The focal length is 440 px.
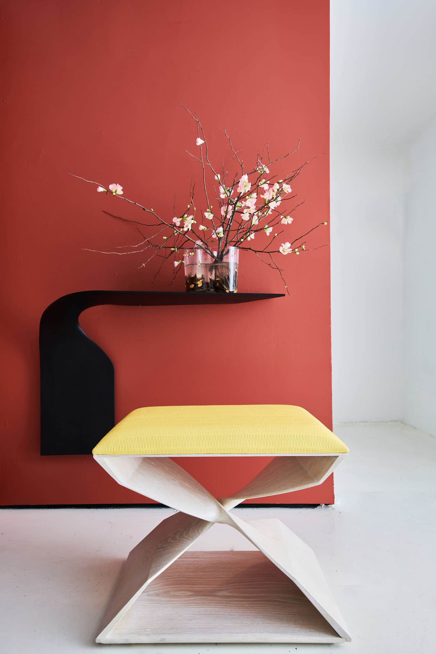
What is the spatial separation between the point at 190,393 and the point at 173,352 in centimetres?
22

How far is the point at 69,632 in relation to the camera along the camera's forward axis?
1202mm

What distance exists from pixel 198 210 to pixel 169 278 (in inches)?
14.2

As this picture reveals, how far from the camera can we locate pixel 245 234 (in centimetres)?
200

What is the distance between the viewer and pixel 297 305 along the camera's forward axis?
212 cm

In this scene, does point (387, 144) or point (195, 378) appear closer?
point (195, 378)

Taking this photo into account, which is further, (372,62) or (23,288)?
(372,62)

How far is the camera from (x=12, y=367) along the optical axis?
2104 mm

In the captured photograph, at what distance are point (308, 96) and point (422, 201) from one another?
2.06 metres

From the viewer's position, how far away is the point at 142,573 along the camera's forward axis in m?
1.24

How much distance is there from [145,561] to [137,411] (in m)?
0.46

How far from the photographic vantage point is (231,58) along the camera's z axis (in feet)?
6.96

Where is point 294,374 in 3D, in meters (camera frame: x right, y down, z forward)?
(0.37, 0.23, 2.12)

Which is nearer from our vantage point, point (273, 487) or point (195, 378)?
point (273, 487)

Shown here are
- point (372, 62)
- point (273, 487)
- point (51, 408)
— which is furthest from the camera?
point (372, 62)

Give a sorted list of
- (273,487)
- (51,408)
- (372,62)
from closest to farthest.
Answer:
(273,487) < (51,408) < (372,62)

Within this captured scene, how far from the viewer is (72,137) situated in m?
2.12

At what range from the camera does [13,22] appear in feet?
6.93

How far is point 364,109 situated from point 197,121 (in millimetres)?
2076

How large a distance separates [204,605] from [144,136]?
1966 millimetres

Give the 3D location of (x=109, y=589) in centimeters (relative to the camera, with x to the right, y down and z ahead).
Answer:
(-35, 85, 141)

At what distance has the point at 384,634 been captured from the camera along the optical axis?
46.3 inches

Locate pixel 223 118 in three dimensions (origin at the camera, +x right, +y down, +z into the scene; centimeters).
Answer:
(3, -102, 213)
